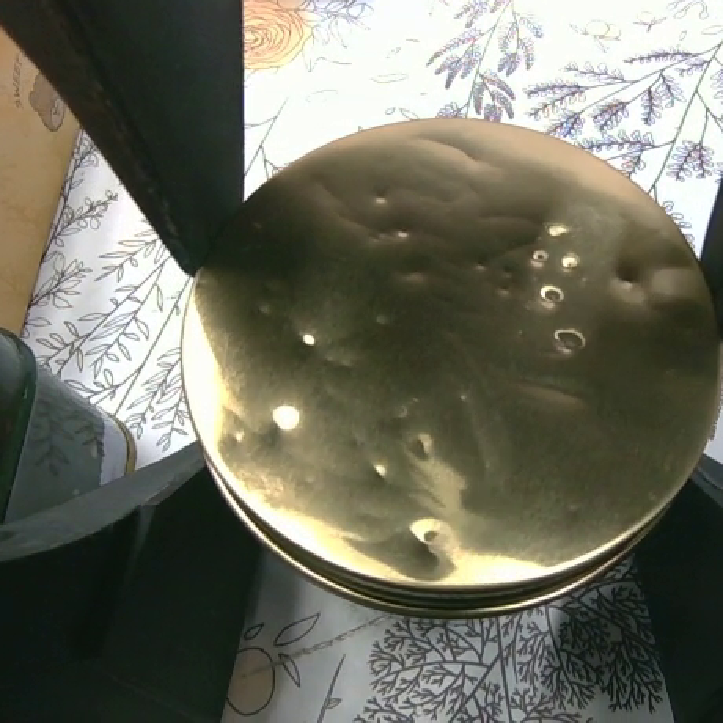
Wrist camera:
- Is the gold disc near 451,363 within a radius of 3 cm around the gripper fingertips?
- No
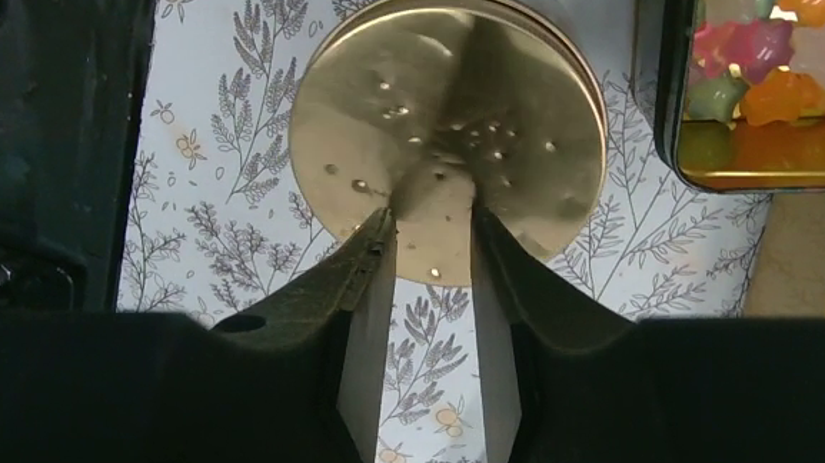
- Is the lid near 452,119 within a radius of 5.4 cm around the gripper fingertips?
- Yes
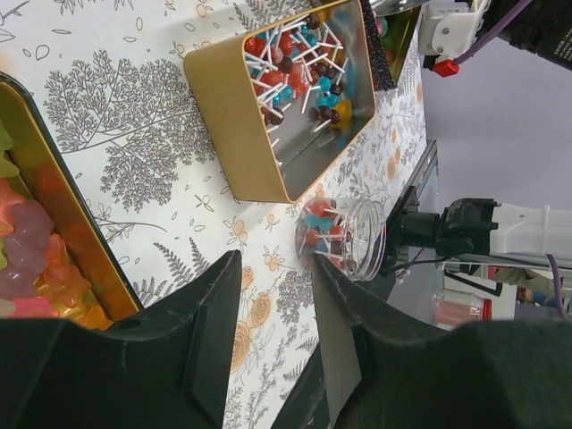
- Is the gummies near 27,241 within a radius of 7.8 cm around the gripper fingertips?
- No
